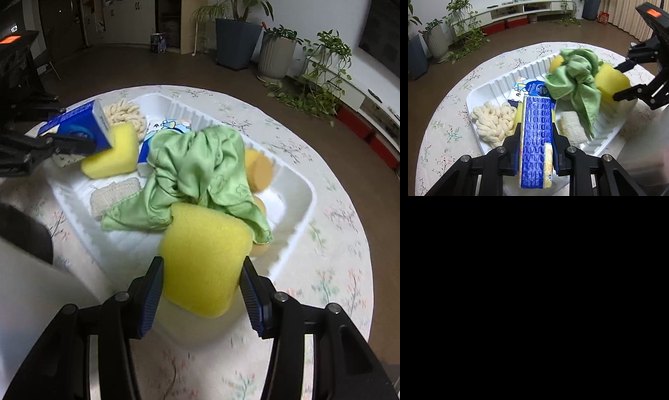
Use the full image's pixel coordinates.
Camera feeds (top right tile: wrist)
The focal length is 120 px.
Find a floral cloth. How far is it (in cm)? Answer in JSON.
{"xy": [445, 127], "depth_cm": 17.4}
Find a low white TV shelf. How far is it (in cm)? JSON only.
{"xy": [516, 11], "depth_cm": 149.2}
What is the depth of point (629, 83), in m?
0.16
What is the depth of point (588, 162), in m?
0.06
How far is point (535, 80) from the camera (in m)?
0.20
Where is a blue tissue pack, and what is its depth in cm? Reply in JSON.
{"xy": [535, 139], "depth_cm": 8.6}
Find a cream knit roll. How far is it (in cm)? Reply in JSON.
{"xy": [572, 127], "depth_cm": 15.2}
